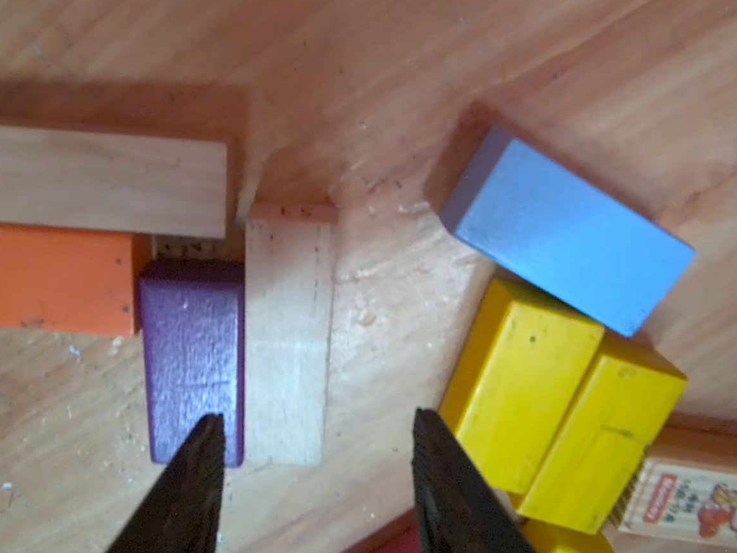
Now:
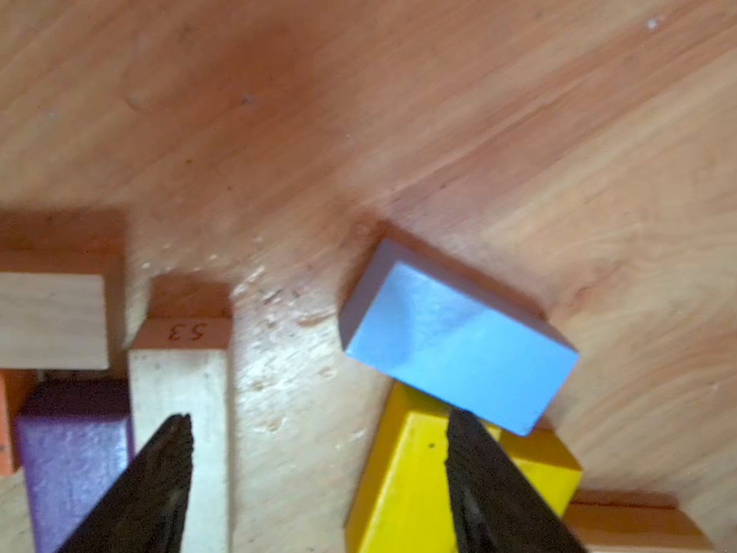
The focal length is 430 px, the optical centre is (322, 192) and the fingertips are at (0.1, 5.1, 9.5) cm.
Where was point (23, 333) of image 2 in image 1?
[151, 197]
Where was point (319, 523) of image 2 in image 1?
[405, 423]
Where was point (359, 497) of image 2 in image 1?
[448, 395]
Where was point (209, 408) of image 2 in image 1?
[318, 282]
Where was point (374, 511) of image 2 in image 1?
[469, 402]
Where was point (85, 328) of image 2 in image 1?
[207, 196]
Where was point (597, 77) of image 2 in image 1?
out of view
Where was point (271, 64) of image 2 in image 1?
out of view
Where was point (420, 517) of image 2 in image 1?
[515, 413]
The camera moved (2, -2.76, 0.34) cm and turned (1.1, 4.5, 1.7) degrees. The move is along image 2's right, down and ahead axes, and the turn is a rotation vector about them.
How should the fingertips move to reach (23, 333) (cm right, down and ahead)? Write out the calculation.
Same point in image 1: (151, 197)
Lens distortion: small
Without the rotation = (151, 197) rotated by (-1.1, -4.5, -1.7) degrees = (111, 211)
Shift in y = 211 - 333 = -122 px
Pixels from centre = 211 - 192 = 19 px
Depth = (focal length * move down - pixels from centre * move ahead) / shift = (430 * (-2.76) - 19 * 0.34) / (-122) = (-1186.8 - 6.46) / (-122) = -1193.26 / (-122) = 9.8 cm
Right of the camera: about -6.9 cm
Down from the camera: about 3.0 cm
From the fingertips = (right, down, depth) - fingertips = (-6.9, 3.0, 9.8) - (0.1, 5.1, 9.5) = (-7.0, -2.1, 0.3) cm
Would the fingertips close on that exact spot? no
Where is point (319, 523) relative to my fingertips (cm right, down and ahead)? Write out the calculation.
Same point in image 1: (405, 423)
Lens distortion: small
Without the rotation = (405, 423) rotated by (-1.1, -4.5, -1.7) degrees = (378, 429)
Shift in y = 429 - 523 = -94 px
Pixels from centre = 429 - 192 = 237 px
Depth = (focal length * move down - pixels from centre * move ahead) / shift = (430 * (-2.76) - 237 * 0.34) / (-94) = (-1186.8 - 80.58) / (-94) = -1267.38 / (-94) = 13.5 cm
Right of the camera: about -0.1 cm
Down from the camera: about 9.7 cm
From the fingertips = (right, down, depth) - fingertips = (-0.1, 9.7, 13.5) - (0.1, 5.1, 9.5) = (-0.2, 4.6, 4.0) cm
Would the fingertips close on that exact spot? no
